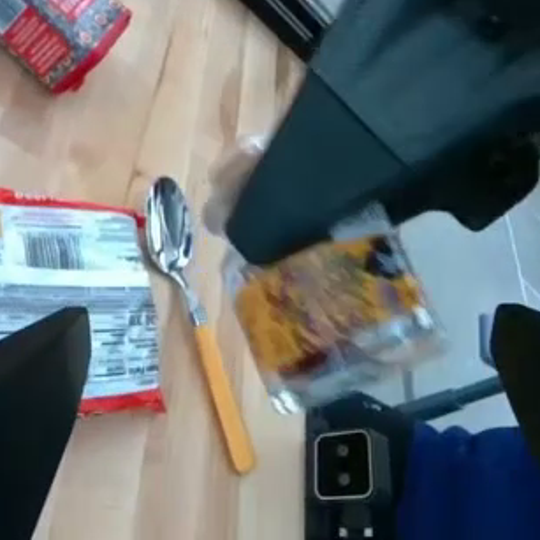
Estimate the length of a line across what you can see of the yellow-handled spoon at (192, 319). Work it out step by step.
Actual span ≈ 18.2 cm
Endpoints: (155, 181), (230, 461)
Span in the image = √((230 - 155)² + (461 - 181)²) = 290 px
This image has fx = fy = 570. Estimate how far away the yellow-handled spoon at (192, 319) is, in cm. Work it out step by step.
Distance = focal length · actual span / span in the image = 570 · 18.2 / 290 = 35.8 cm
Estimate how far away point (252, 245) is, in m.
0.114
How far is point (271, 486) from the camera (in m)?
0.372
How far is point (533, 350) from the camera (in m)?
0.093
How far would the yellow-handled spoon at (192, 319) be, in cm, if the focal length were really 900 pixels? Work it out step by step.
Distance = focal length · actual span / span in the image = 900 · 18.2 / 290 = 56.5 cm
